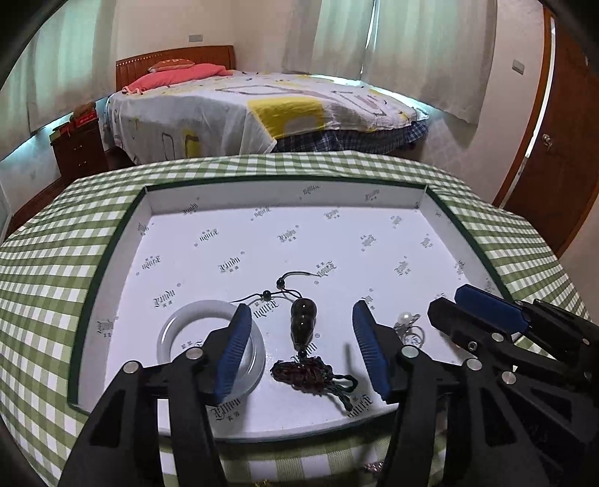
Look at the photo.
The range from the camera to the spot at column 322, row 290 is 17.0 cm.
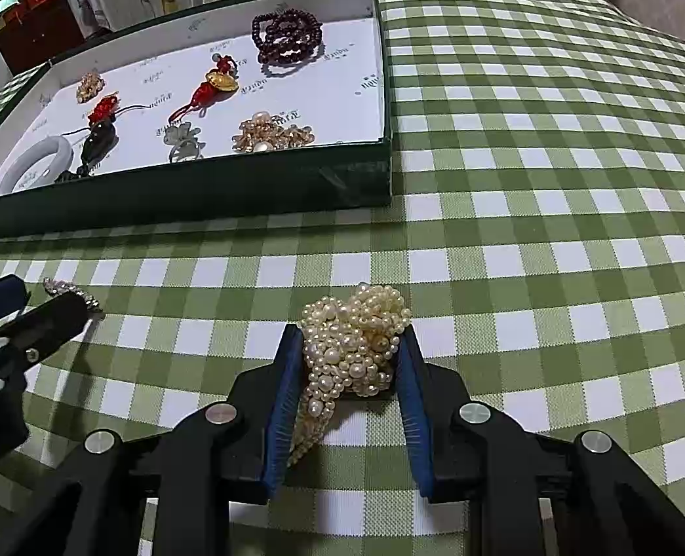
The range from the camera to the spot at column 442, row 421 is 7.6 cm.
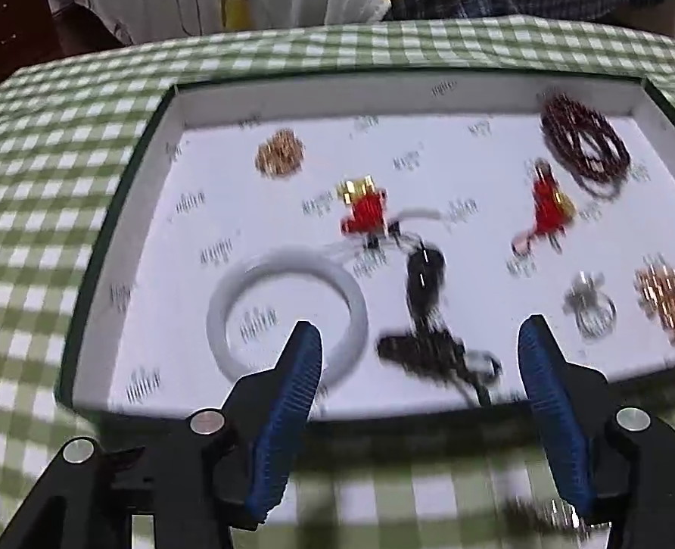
The range from the camera to the spot at column 259, row 350 is 19.4 cm.
